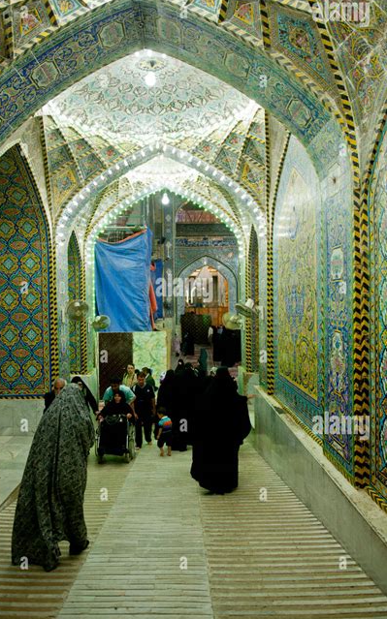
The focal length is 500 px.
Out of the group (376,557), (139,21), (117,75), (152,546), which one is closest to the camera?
(376,557)

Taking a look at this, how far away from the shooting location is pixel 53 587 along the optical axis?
119 inches

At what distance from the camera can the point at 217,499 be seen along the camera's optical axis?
4.97 metres

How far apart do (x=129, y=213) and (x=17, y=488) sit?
10.7 metres

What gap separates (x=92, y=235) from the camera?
402 inches

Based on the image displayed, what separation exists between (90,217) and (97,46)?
5.28 m

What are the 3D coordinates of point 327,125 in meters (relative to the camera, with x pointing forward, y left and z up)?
(4.16, -1.09, 1.51)

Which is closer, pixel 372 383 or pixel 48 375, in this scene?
pixel 372 383

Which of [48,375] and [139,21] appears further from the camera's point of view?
[48,375]

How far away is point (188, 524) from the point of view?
4.16 m

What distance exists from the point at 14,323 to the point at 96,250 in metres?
2.77

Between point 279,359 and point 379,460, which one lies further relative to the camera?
point 279,359

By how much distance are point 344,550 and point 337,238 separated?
235 cm

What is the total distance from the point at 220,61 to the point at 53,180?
384cm

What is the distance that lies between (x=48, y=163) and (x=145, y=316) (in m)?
3.58

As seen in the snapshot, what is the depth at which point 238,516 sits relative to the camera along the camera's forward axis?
14.5ft

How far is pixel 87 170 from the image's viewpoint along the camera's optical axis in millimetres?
8048

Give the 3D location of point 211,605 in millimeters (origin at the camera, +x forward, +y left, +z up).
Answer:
(2761, -101, -1628)

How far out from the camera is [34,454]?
3487 millimetres

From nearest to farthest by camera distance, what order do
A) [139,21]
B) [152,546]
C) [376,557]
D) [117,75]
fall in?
[376,557]
[152,546]
[139,21]
[117,75]

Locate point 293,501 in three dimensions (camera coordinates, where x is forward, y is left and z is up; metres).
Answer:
(4.96, -0.98, -1.89)

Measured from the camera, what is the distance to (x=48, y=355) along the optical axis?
7865 mm

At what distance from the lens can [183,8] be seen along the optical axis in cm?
440
